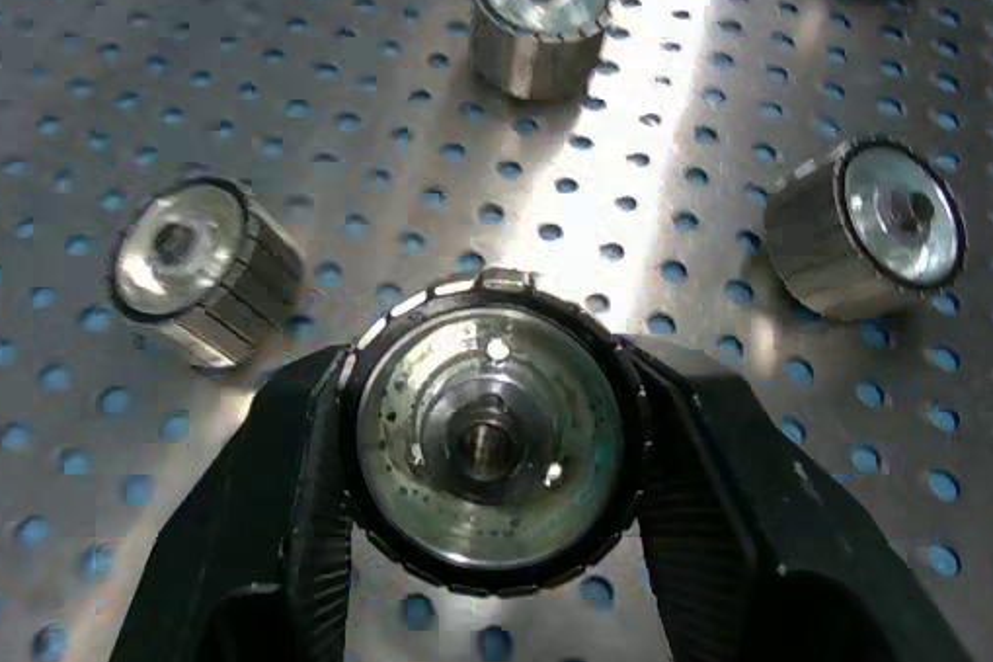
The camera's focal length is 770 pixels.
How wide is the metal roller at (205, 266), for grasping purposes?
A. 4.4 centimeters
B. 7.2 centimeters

A

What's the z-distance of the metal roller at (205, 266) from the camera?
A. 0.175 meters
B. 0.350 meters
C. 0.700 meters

A

